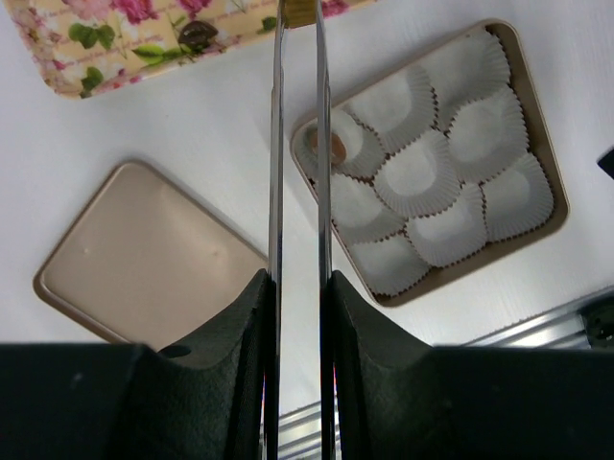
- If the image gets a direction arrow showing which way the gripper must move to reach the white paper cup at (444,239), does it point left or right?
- right
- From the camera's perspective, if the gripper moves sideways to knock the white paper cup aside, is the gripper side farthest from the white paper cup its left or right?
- left
